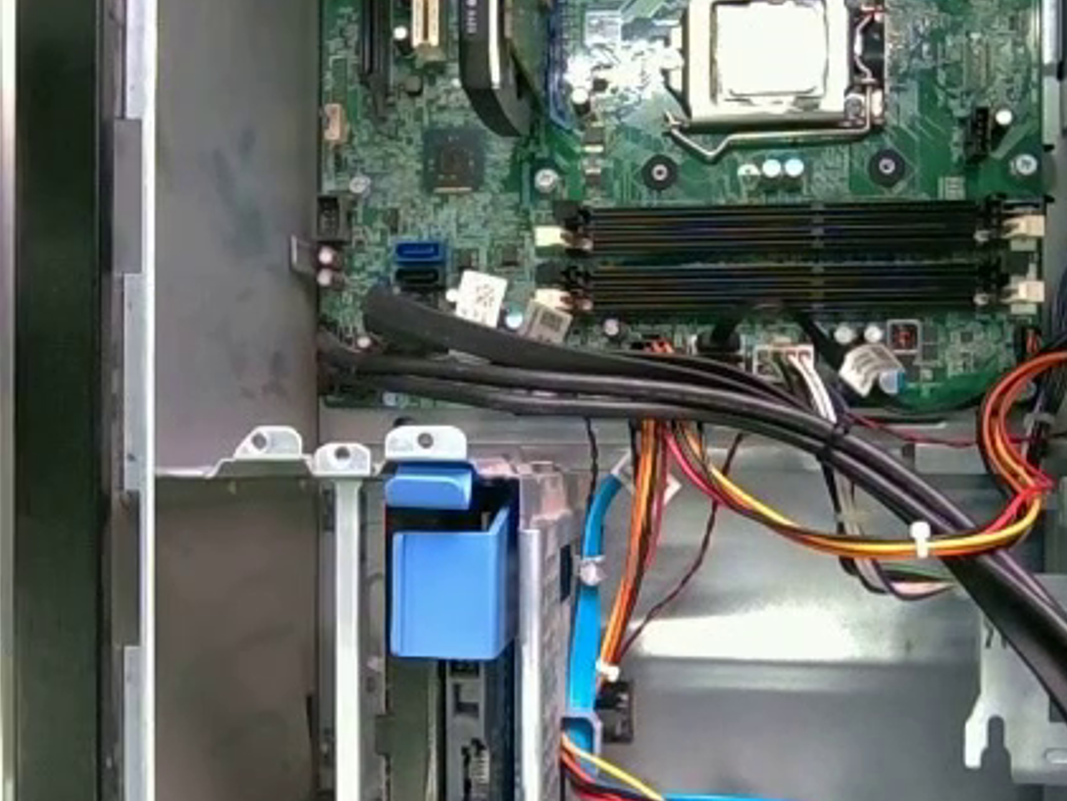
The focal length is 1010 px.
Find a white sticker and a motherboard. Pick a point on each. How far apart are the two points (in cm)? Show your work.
White sticker: pixel (477, 302), depth ≈ 27.8 cm
Motherboard: pixel (703, 97), depth ≈ 33.3 cm
Difference in the image plane ≈ 10.5 cm
Depth difference = 33.3 - 27.8 = 5.5 cm
Total distance = sqrt(difference in the image plane^2 + depth difference^2) = sqrt(10.5^2 + 5.5^2) = 11.9 cm
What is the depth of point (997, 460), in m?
0.29
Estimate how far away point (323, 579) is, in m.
0.37
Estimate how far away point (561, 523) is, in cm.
26.8
